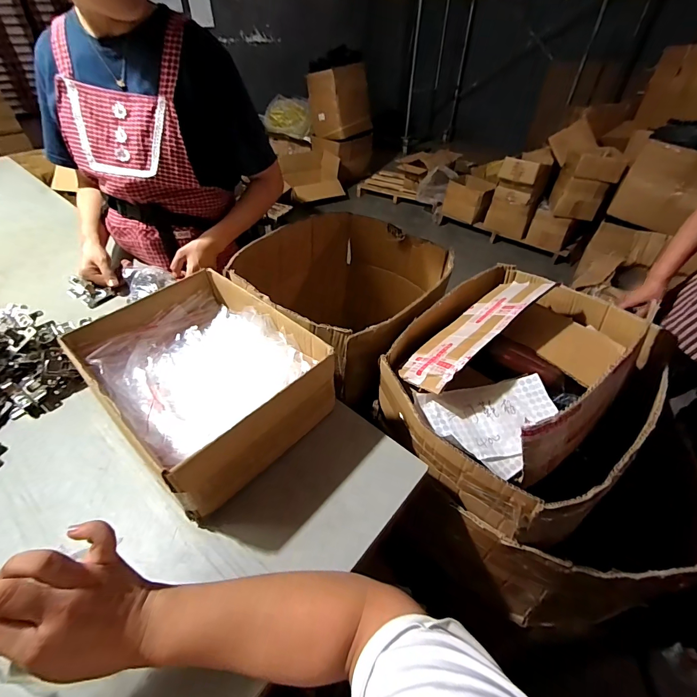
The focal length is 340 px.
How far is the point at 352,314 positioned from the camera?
118.1cm

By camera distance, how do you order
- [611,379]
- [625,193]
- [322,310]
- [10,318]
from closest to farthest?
[611,379]
[10,318]
[322,310]
[625,193]

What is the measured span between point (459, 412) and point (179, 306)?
0.512 meters

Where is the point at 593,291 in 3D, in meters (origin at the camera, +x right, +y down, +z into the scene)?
(1.363, -0.319, 1.915)

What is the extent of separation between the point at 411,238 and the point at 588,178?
1.931 metres

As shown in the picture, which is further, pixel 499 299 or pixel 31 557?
pixel 499 299

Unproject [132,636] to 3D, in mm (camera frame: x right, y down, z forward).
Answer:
(-180, 240, 287)

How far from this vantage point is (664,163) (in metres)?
1.831

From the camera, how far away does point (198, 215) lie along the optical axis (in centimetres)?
82.8

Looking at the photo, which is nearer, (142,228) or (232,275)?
(232,275)

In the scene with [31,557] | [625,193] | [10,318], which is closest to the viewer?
[31,557]

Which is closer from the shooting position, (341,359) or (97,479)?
(97,479)

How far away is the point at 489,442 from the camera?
52.5cm

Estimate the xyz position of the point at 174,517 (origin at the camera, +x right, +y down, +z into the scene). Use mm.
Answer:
(-224, 218, 444)

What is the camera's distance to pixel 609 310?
636 mm

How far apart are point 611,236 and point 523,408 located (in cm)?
213.0

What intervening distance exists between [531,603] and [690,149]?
2346mm

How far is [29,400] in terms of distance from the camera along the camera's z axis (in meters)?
0.555

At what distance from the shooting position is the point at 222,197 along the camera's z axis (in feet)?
2.775

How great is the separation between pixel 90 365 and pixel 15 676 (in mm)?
347

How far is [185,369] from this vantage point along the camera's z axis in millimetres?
569

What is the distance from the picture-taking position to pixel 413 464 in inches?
18.95

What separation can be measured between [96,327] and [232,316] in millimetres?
204
